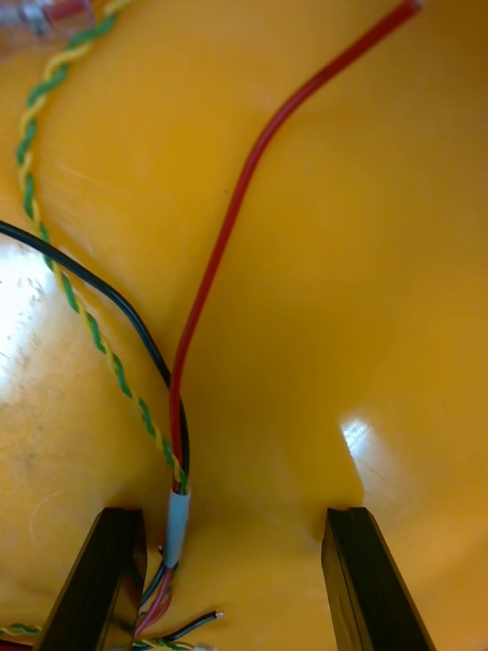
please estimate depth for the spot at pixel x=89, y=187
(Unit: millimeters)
67 mm.
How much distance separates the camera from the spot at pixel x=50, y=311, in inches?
3.0 in.
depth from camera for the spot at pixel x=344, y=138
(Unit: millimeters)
66 mm.
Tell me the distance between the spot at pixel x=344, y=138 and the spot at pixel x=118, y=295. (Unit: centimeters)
4.8 cm.
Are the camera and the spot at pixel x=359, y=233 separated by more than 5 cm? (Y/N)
Y.
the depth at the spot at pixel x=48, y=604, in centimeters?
11.3 cm.
